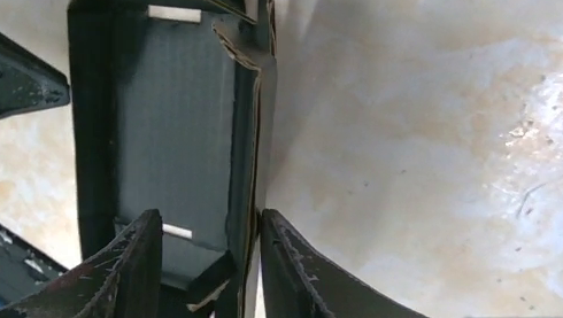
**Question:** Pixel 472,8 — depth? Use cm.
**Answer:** About 20.6 centimetres.

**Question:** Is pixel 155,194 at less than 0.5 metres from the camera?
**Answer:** Yes.

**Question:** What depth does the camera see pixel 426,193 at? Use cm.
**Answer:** About 23.6 centimetres.

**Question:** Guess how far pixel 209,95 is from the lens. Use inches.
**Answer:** About 9.6 inches.

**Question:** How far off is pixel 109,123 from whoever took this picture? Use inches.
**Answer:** About 10.5 inches.

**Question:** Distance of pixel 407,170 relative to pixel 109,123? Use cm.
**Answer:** About 15.7 centimetres.

